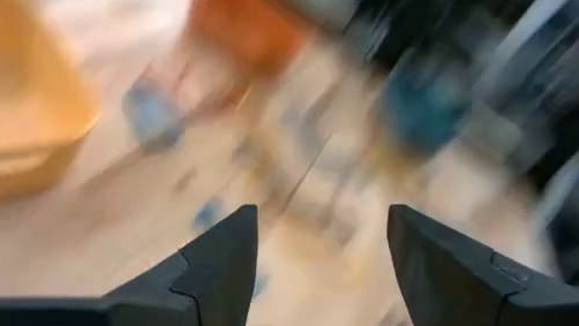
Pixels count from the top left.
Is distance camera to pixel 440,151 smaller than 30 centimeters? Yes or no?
No
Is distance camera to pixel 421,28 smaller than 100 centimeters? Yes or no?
Yes
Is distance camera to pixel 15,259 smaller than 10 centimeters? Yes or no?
No
